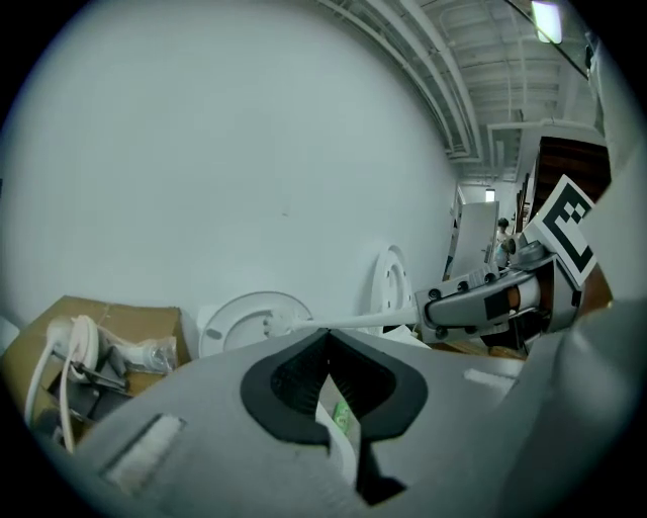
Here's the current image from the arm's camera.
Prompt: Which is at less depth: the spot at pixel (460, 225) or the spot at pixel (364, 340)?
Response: the spot at pixel (364, 340)

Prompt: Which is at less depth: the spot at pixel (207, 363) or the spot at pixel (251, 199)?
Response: the spot at pixel (207, 363)

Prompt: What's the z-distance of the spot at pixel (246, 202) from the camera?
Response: ~48.8 cm

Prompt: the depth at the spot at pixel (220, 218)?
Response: ~45.0 cm

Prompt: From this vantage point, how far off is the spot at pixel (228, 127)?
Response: ~38.0 cm

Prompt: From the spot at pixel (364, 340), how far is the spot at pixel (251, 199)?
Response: ~56.1 cm

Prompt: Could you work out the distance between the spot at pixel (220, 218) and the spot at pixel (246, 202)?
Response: ~10.2 cm

